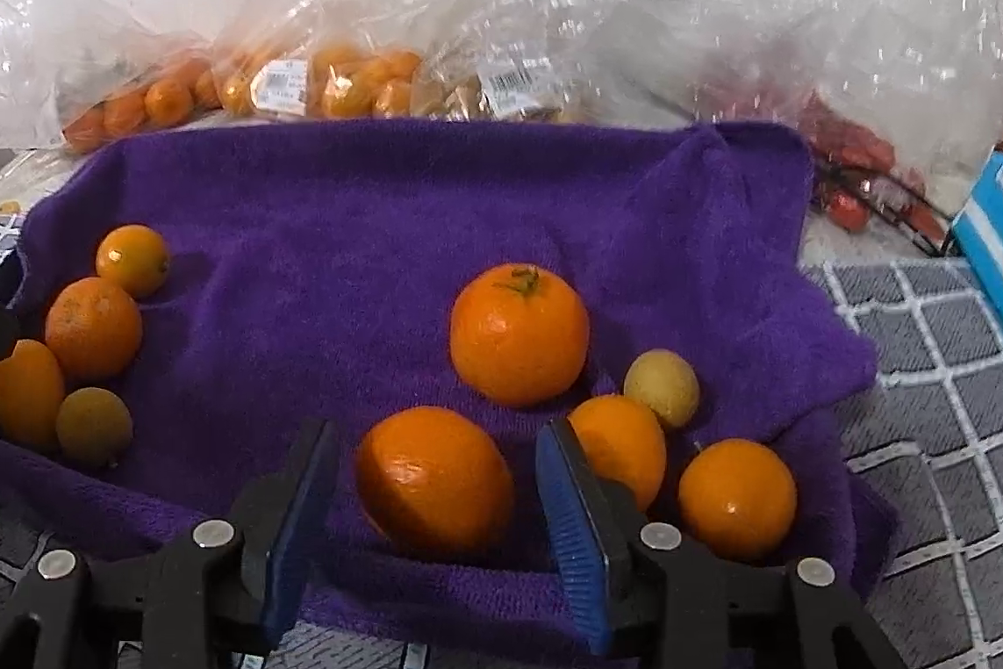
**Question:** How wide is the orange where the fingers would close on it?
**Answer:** about 3.4 centimetres

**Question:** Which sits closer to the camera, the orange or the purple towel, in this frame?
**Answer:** the orange

